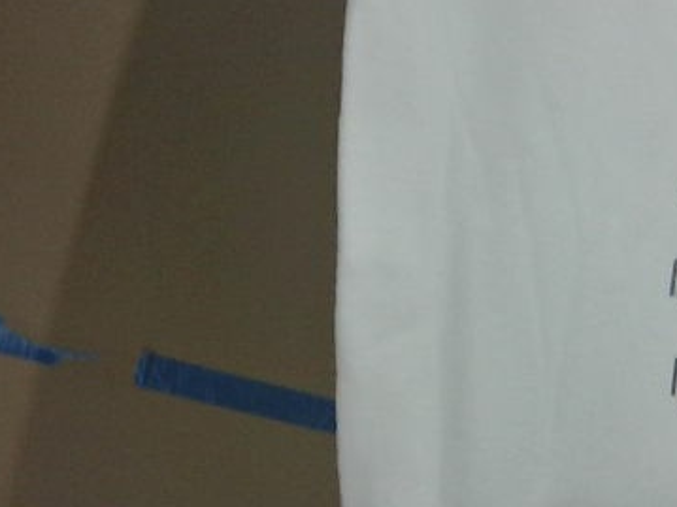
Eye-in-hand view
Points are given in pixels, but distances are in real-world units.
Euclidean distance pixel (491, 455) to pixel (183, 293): 9.0 centimeters
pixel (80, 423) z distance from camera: 22.7 centimeters
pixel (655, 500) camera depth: 21.1 centimeters
